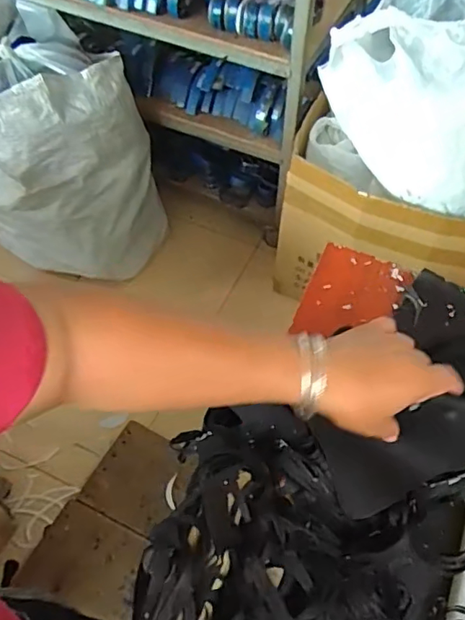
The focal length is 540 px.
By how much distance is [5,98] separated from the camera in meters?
1.379

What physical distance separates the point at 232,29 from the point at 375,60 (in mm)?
422

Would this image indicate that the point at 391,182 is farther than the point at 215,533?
Yes

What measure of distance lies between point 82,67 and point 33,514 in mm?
1203

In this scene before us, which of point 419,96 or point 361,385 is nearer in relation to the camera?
point 361,385

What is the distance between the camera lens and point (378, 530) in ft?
1.525

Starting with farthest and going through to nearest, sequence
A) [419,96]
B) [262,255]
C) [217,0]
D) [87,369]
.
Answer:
1. [262,255]
2. [217,0]
3. [419,96]
4. [87,369]

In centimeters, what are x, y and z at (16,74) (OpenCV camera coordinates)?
(-56.5, -61.7, 146.0)

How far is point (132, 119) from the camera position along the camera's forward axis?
153.2 centimetres

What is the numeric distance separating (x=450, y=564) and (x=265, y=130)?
147.2 cm

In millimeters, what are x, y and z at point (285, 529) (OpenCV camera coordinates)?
(43, 178, 430)

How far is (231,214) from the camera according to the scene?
74.41 inches

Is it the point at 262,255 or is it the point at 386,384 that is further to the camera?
the point at 262,255

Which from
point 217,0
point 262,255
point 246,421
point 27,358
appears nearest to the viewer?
point 27,358

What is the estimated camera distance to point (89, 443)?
1509 millimetres

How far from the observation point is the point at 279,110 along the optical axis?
161.5 cm

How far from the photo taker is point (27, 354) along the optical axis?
32.5 centimetres

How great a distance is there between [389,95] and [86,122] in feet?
2.607

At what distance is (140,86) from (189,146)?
0.234 metres

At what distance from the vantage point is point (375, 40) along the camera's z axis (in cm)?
110.9

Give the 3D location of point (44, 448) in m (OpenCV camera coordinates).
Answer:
(-0.509, 0.378, 1.483)

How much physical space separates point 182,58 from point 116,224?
0.547 m

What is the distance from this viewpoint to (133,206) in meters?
1.813
